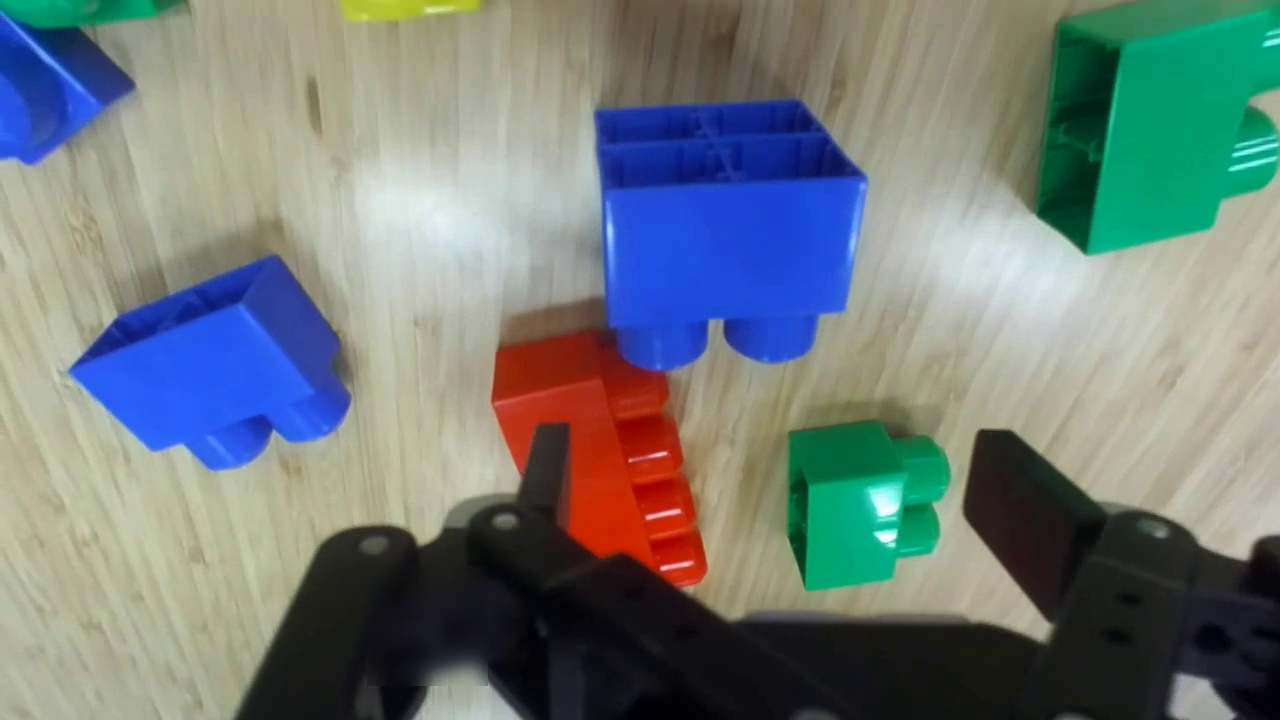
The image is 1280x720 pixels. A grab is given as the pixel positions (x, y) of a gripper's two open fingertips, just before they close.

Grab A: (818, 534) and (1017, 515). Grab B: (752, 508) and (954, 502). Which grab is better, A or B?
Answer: B

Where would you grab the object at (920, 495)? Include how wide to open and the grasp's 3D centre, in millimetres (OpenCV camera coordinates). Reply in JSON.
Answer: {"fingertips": [[753, 509], [962, 480]], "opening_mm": 89, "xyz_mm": [93, 56, 313]}

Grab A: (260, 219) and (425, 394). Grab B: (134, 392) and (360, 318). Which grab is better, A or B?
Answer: B

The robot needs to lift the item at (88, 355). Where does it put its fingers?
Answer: [[200, 241], [382, 416]]

